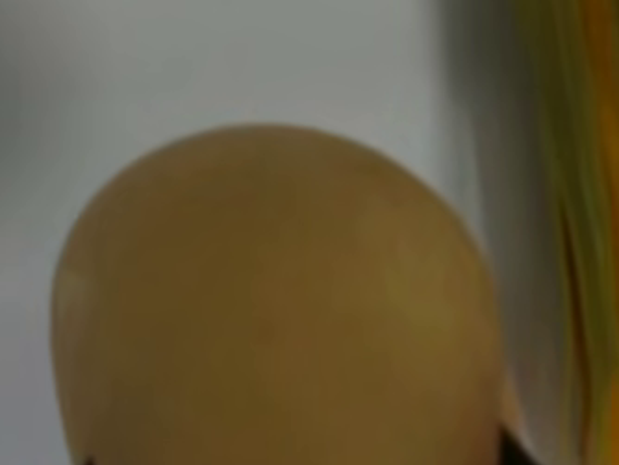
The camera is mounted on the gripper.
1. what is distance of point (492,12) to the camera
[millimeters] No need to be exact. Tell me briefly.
About 208 mm from the camera.
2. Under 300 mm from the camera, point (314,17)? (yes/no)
yes
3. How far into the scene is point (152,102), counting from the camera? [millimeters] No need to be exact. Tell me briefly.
Roughly 203 mm.
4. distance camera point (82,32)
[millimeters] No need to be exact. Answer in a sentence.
The camera is 199 mm from point (82,32).
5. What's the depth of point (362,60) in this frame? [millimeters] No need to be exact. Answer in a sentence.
I'd estimate 207 mm.
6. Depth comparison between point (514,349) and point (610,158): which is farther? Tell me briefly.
point (514,349)
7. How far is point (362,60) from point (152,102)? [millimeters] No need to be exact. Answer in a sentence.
My estimate is 39 mm.
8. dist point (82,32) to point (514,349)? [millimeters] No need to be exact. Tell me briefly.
About 101 mm.
